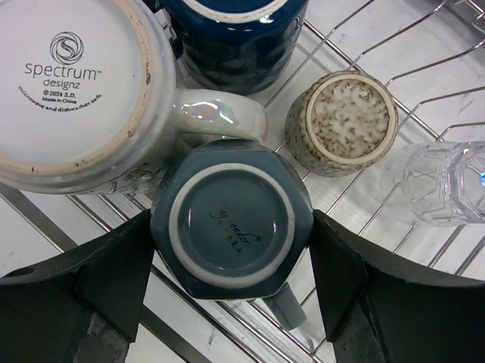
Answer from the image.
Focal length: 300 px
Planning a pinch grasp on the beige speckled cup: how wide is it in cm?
7.4 centimeters
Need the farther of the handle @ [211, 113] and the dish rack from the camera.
the dish rack
